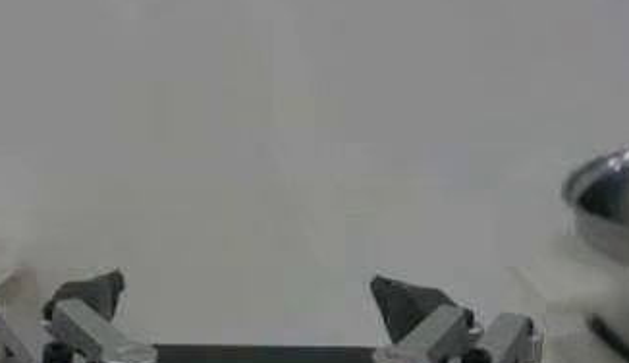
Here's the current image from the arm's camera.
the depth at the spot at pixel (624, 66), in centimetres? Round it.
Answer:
I'd say 66cm.
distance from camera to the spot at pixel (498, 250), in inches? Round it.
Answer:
That's 27in.
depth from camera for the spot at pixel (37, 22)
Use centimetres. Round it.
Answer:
65cm from the camera.
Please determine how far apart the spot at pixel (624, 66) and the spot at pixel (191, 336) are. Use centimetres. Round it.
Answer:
Around 53cm.
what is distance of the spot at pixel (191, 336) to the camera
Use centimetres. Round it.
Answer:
71cm from the camera.
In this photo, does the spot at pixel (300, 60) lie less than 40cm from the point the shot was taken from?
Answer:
no
